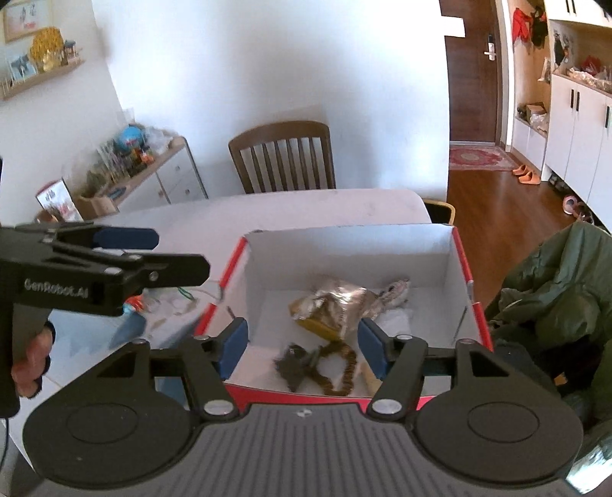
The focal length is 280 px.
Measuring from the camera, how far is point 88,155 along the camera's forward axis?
0.966 metres

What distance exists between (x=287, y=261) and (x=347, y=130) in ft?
3.293

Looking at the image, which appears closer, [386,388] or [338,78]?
[386,388]

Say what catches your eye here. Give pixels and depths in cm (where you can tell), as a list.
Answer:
- silver foil packet [340, 300]: 30.7 cm
- red-edged cardboard box [344, 245]: 36.7 cm
- brown bead string [342, 367]

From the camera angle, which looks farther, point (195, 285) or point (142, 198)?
point (142, 198)

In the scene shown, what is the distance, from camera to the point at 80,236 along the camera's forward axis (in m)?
0.169

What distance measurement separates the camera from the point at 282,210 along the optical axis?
2.041ft

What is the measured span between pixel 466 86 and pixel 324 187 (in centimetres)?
213.4

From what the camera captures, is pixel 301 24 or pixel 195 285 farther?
pixel 301 24

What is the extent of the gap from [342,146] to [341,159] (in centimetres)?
6.4

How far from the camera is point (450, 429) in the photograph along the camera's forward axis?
0.044 meters

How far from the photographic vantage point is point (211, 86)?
1120mm

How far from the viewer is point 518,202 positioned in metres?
1.648

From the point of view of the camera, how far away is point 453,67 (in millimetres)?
1974

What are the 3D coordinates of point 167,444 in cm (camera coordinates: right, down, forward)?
(-2.5, 3.5, 4.0)

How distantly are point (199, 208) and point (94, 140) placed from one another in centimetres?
95.0

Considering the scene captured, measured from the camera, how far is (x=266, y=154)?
1228 millimetres

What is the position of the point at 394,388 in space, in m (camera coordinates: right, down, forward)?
(0.023, 0.033, 0.063)
